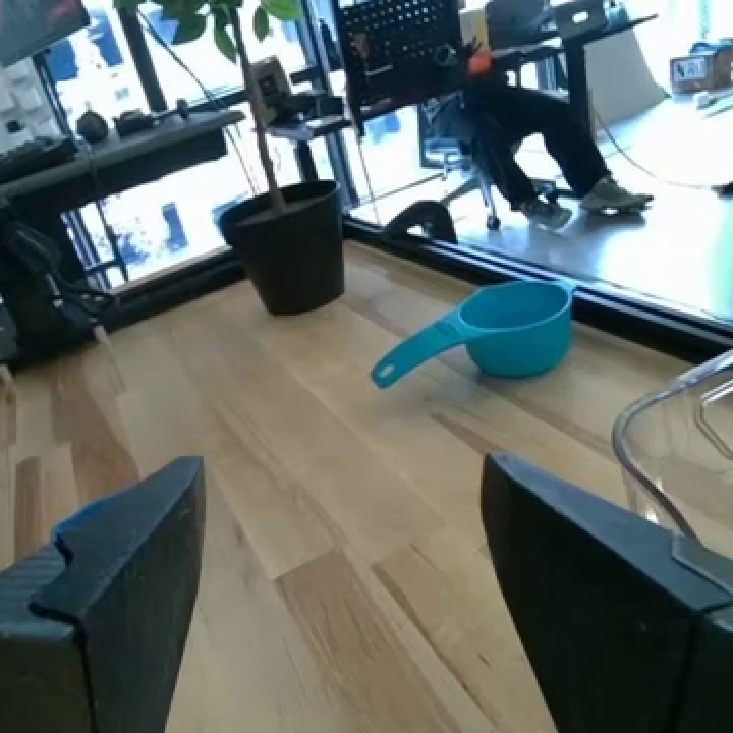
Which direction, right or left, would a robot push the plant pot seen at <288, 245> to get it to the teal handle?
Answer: right
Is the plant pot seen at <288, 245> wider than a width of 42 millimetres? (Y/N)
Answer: Y
